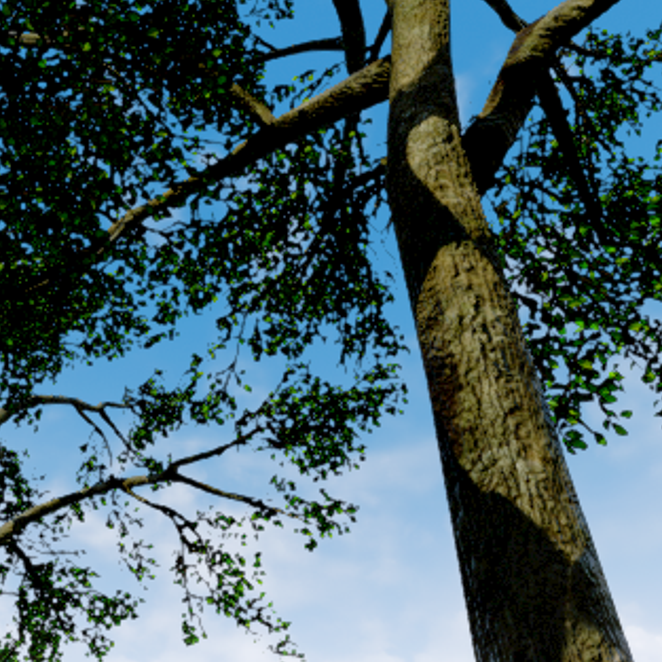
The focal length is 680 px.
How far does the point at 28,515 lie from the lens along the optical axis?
2113 cm

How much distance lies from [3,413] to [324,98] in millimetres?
21098

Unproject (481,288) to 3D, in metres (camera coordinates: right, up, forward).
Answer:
(1.06, 0.29, 5.37)

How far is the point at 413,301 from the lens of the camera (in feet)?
18.4

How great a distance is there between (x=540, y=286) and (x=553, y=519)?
767 centimetres

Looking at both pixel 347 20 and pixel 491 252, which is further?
pixel 347 20

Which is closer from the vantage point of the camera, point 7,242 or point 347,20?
point 7,242

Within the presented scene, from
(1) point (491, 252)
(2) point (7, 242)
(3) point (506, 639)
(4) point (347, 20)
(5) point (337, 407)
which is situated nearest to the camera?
(3) point (506, 639)

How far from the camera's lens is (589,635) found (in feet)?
12.7

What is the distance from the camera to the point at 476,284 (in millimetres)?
5391

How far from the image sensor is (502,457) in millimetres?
4499

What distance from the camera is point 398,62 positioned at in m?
7.41

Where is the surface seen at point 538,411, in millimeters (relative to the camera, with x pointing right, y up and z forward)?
(1331, -556, 4862)

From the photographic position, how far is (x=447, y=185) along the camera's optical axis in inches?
239

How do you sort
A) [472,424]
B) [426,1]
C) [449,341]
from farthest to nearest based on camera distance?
[426,1] → [449,341] → [472,424]

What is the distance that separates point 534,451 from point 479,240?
188 cm

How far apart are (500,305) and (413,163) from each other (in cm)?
170

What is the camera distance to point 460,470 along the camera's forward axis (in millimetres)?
4629

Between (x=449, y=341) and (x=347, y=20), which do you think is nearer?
(x=449, y=341)

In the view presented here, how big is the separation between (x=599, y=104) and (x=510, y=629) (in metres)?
20.9

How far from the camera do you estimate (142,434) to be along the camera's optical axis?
37402 millimetres

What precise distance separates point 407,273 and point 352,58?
1041 centimetres

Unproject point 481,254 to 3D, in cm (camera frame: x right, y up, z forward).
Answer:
(110, 57, 561)
